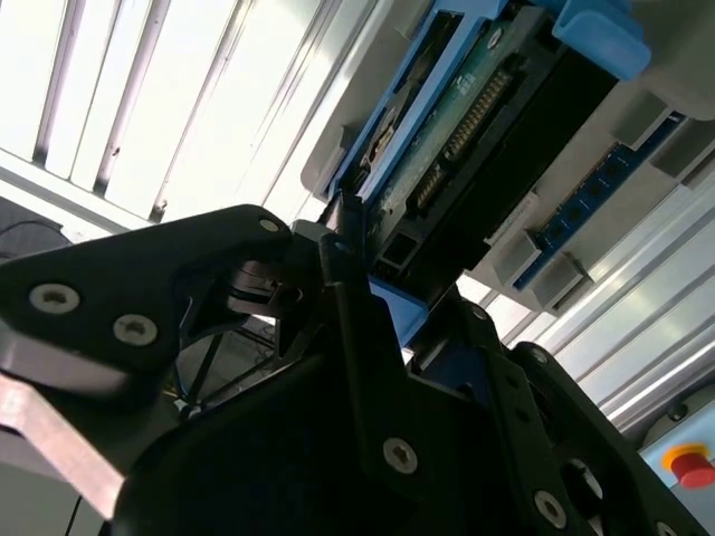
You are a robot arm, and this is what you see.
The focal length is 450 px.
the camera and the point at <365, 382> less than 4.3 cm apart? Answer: No.
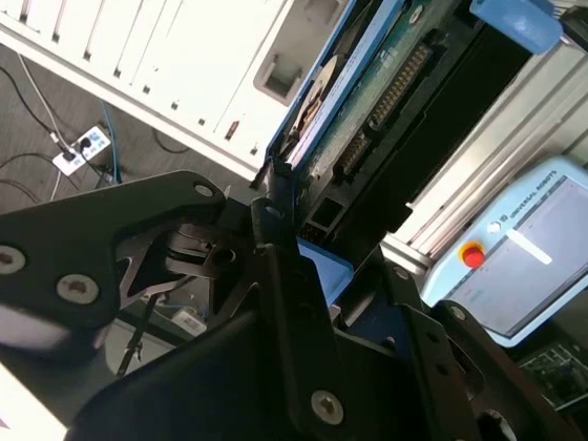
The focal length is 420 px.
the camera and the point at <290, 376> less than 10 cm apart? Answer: Yes.
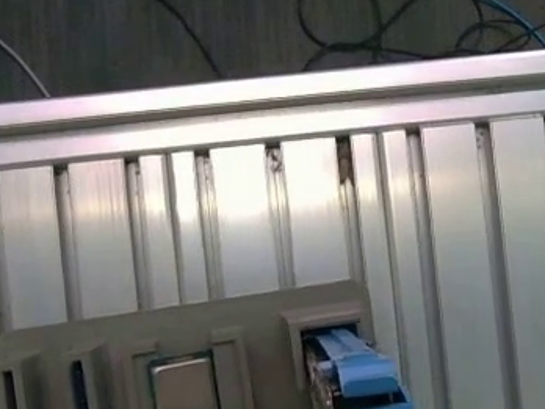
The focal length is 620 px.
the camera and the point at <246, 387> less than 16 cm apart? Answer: No.
